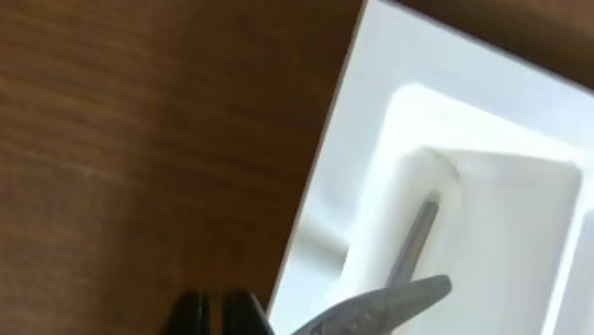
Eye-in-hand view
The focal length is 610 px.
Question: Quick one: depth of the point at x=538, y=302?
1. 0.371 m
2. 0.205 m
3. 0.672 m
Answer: 2. 0.205 m

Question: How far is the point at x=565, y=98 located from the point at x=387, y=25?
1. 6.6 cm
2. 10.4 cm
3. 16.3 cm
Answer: 1. 6.6 cm

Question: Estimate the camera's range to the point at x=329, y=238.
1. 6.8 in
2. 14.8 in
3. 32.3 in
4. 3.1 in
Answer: 1. 6.8 in

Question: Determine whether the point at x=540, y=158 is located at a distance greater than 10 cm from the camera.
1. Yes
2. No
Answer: 1. Yes

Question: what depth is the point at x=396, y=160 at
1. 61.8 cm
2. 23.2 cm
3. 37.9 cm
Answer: 2. 23.2 cm

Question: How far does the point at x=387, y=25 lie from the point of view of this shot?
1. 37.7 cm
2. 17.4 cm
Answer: 2. 17.4 cm

